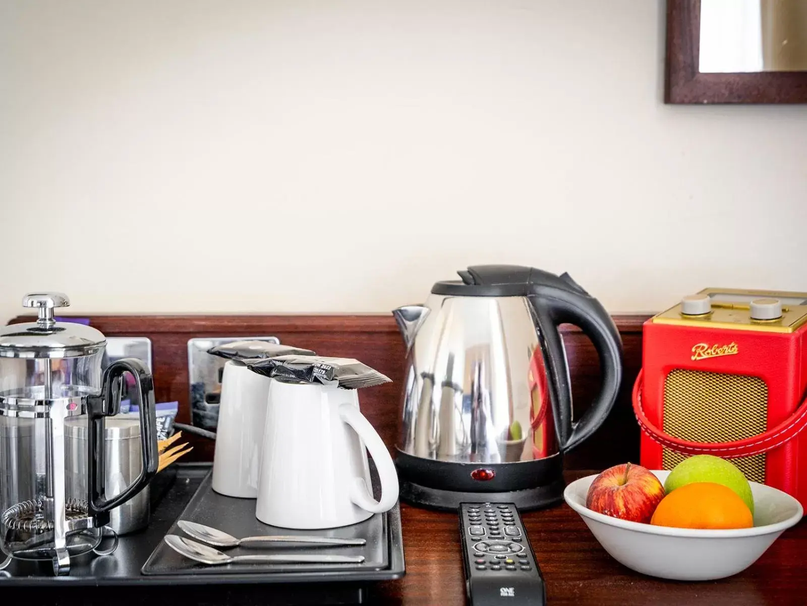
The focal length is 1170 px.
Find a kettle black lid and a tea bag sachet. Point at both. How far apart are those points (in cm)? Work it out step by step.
Kettle black lid: pixel (501, 281), depth ≈ 97.7 cm
Tea bag sachet: pixel (319, 370), depth ≈ 86.9 cm
Gap in the image plane ≈ 15.9 cm
Depth gap = 97.7 - 86.9 = 10.8 cm
Total distance = √(gap in the image plane² + depth gap²) = √(15.9² + 10.8²) = 19.2 cm
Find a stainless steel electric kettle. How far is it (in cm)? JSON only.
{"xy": [497, 386], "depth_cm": 96.0}
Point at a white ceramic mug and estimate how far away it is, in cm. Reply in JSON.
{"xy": [320, 459], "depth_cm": 87.3}
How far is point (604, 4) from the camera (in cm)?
112.9
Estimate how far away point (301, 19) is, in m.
1.132
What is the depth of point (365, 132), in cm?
114.3
